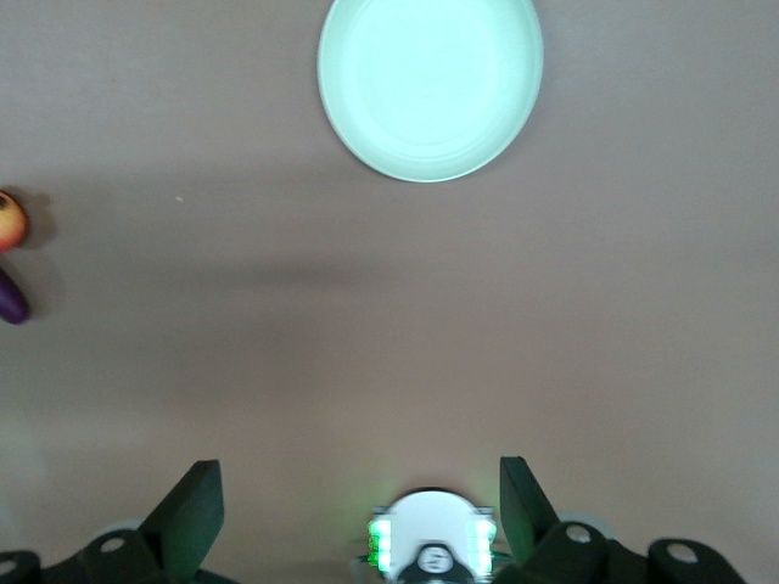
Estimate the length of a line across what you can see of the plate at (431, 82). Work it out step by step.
True size ≈ 22.6 cm
Edges: (320, 91), (537, 91)
Apparent size = 537 − 320 = 217 px
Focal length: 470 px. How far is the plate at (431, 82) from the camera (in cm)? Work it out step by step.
Depth = focal length × true size / apparent size = 470 × 22.6 / 217 = 48.9 cm
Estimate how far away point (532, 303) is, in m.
0.587
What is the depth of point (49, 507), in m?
0.752
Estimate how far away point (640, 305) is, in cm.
58.2
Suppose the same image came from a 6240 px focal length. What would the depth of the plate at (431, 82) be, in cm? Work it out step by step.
Depth = focal length × true size / apparent size = 6240 × 22.6 / 217 = 649.9 cm
